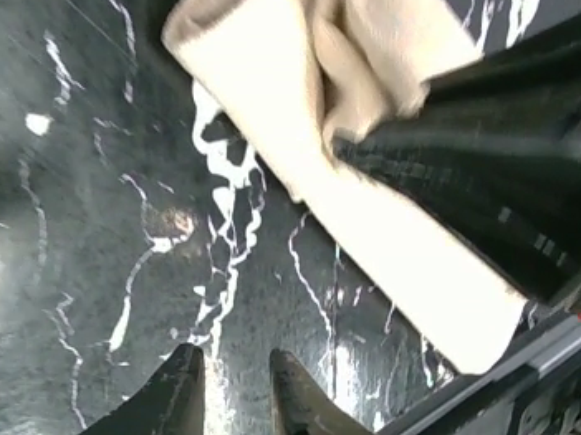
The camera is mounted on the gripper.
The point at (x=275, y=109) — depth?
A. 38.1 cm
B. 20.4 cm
B
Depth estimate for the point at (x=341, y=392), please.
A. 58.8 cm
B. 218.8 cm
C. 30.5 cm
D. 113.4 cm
C
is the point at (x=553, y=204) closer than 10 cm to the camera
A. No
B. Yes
A
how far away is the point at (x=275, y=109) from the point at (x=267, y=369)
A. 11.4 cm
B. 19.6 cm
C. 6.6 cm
A
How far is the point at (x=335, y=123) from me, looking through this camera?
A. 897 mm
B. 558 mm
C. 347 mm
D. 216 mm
D
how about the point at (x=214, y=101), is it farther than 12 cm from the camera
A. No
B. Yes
B
